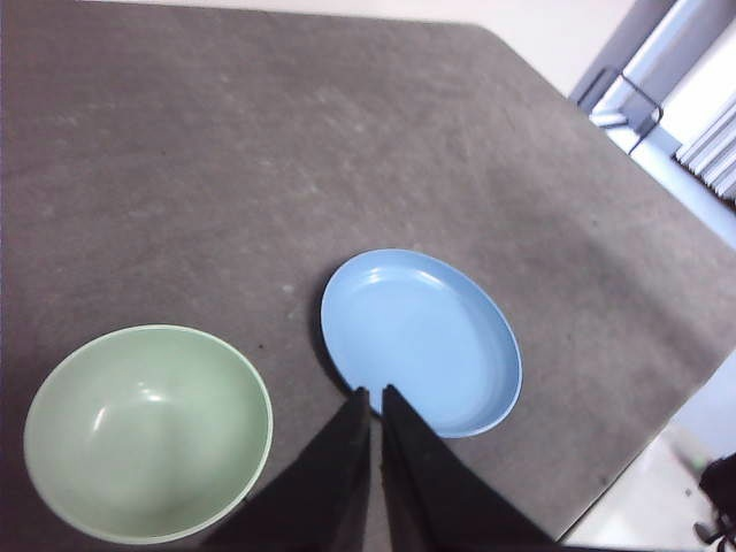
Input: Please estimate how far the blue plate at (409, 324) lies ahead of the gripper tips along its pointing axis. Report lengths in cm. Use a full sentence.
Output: In the gripper's forward direction, the gap from the tips to the blue plate at (409, 324) measures 35.4 cm.
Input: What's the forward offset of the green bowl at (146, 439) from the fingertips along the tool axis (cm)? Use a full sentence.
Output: Depth-wise, along the approach, the green bowl at (146, 439) lies in front of the fingers by 19.0 cm.
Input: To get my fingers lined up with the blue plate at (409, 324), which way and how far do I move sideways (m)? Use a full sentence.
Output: The TCP must translate sideways to align with the blue plate at (409, 324), by 0.031 m to the right.
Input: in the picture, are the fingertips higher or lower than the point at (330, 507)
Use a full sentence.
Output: The fingertips are higher in the picture.
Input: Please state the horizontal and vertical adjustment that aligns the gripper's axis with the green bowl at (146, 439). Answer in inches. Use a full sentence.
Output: Move the gripper 6.2 in to the left and 6.2 in down.
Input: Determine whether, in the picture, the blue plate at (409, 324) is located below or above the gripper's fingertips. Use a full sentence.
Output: The blue plate at (409, 324) appears above the gripper's fingertips in the picture.
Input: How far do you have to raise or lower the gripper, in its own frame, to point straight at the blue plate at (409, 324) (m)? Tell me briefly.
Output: The gripper should go 0.151 m down.
